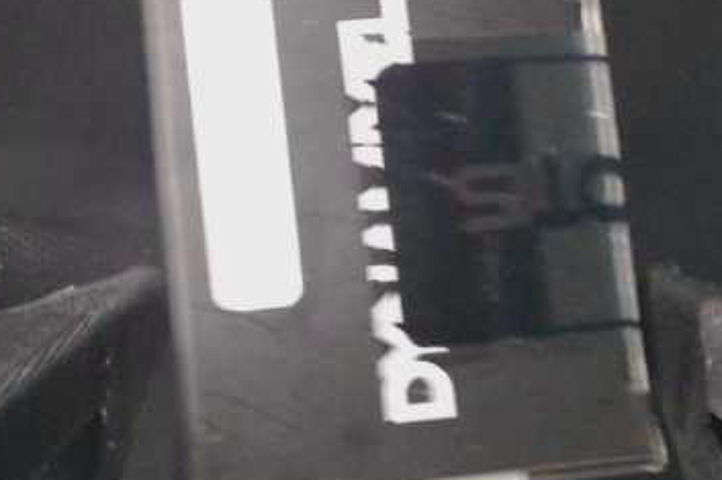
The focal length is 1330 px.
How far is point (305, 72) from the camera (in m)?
0.140
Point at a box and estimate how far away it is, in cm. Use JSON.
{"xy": [389, 166], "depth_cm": 13.9}
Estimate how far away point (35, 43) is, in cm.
19.5
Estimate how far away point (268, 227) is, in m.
0.137
